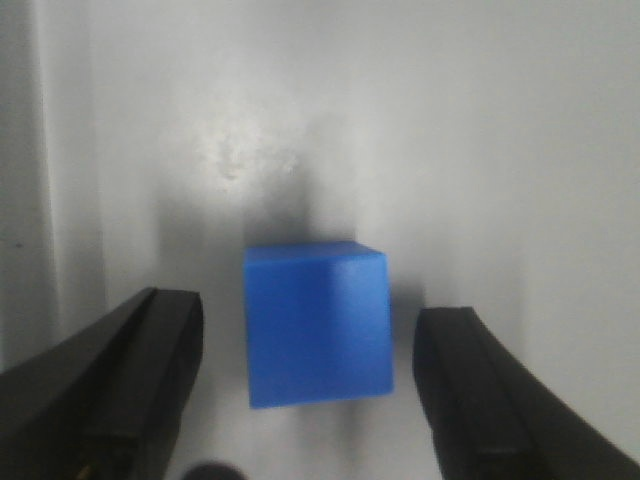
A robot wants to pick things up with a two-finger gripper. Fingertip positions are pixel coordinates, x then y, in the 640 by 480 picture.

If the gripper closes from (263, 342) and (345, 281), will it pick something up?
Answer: No

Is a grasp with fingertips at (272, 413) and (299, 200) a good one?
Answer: Yes

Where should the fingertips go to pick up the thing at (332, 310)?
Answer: [[200, 313], [396, 301]]

